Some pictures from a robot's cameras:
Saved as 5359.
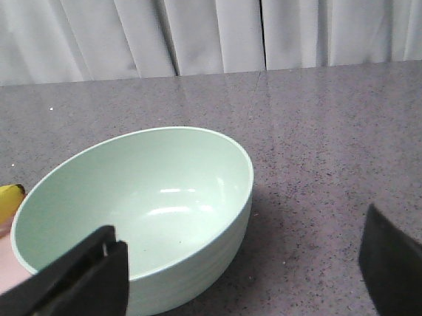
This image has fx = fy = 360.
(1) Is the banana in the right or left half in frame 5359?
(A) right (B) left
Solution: (B) left
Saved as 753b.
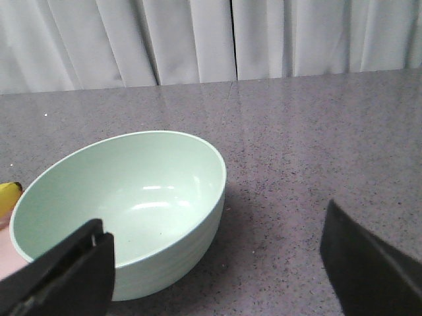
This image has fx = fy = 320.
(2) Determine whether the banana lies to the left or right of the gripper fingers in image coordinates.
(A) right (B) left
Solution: (B) left
